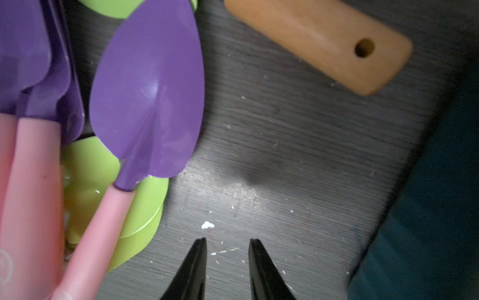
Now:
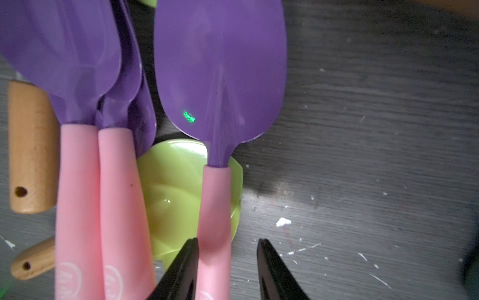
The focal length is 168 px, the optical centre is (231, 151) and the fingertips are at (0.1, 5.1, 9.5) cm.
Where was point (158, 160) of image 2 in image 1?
[89, 154]
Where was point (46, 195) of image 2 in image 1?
out of view
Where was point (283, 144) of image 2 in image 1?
[210, 156]
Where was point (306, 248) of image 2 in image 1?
[227, 250]
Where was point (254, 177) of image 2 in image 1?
[183, 181]
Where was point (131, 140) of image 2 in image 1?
[56, 132]
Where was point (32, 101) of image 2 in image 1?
out of view
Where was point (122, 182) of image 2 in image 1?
[36, 172]
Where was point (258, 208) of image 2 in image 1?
[186, 210]
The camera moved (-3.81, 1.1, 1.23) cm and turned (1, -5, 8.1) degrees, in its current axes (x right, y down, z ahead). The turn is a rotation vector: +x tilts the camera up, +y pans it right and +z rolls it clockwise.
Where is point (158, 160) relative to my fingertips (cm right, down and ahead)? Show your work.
Same point in image 1: (89, 154)
Lens distortion: small
Without the rotation = (89, 154) rotated by (-1, 5, -8.1) degrees = (114, 174)
Disparity in x = 114 - 158 = -44 px
Pixels from centre = 114 - 231 = -117 px
Depth = (focal length * move right - pixels from centre * move ahead) / disparity = (168 * (-3.81) - (-117) * 1.23) / (-44) = (-640.08 - (-143.91)) / (-44) = -496.17 / (-44) = 11.3 cm
Right of the camera = (x - centre x) * depth / focal length = (158 - 231) * 11.3 / 168 = -4.9 cm
Down from the camera = (y - centre y) * depth / focal length = (160 - 151) * 11.3 / 168 = 0.6 cm
Offset = (right, down, depth) - fingertips = (-4.9, 0.6, 11.3) - (0.1, 5.1, 9.5) = (-5.0, -4.5, 1.8) cm
Between the fingers? no
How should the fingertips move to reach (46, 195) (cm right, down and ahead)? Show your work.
Same point in image 1: out of view, so can't triangulate
Depth: about 11.4 cm
Right of the camera: about -12.6 cm
Down from the camera: about 2.8 cm
Offset = (right, down, depth) - fingertips = (-12.6, 2.8, 11.4) - (0.1, 5.1, 9.5) = (-12.7, -2.3, 1.9) cm
Between the fingers? no
